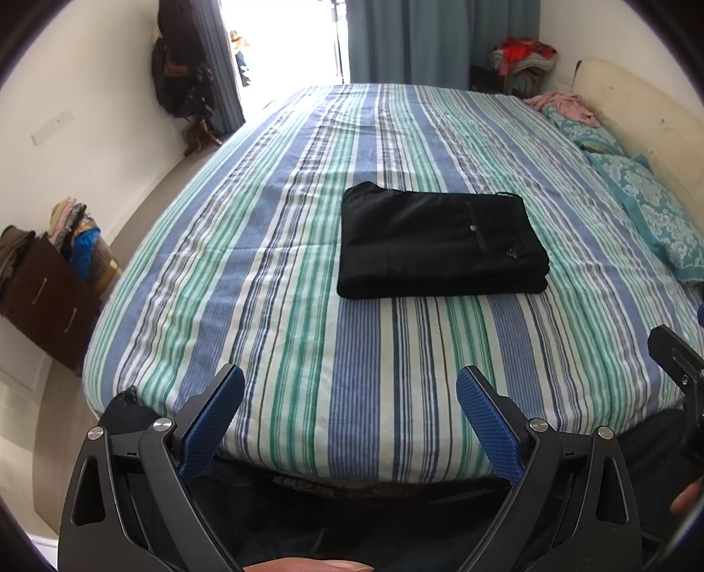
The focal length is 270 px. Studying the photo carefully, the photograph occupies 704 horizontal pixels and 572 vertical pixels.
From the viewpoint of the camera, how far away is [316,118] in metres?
0.864

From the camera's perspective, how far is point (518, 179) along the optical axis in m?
0.580

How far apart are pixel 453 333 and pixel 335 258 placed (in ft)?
0.674

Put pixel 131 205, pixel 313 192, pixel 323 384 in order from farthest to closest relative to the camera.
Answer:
pixel 131 205
pixel 313 192
pixel 323 384

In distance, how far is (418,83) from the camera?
1740 millimetres

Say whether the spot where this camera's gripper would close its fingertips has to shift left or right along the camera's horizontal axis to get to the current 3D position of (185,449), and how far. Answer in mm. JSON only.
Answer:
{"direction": "left", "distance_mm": 47}

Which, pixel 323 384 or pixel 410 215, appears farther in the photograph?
pixel 410 215

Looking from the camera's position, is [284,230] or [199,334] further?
[284,230]

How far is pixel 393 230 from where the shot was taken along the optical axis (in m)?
0.396

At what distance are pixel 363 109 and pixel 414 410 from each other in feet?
3.533

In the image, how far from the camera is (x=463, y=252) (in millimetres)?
345

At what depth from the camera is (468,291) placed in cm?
34.0

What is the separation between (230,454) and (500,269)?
413 millimetres

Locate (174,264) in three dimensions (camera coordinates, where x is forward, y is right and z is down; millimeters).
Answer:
(444, -334, -52)

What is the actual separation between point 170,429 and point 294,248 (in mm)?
394

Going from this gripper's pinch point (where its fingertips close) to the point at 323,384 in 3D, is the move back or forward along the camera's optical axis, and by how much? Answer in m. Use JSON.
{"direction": "forward", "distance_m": 0.159}

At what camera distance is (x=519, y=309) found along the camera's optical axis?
329 mm

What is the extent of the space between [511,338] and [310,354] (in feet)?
0.841

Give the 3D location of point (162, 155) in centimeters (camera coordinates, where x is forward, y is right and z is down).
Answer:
(171.2, -160.0, -116.5)

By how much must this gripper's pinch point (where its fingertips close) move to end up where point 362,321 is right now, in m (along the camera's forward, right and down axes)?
(0.202, 0.017, 0.002)

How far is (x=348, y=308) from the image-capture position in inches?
13.70

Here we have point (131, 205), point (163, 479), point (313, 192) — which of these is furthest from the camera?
point (131, 205)

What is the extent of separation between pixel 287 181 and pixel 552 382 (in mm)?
630

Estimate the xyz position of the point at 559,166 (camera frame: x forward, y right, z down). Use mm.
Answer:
(643, 720, -425)

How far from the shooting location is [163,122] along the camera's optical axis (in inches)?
62.72

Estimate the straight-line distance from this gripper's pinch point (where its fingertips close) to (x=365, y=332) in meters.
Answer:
0.195

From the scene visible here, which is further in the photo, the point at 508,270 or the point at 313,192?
the point at 313,192
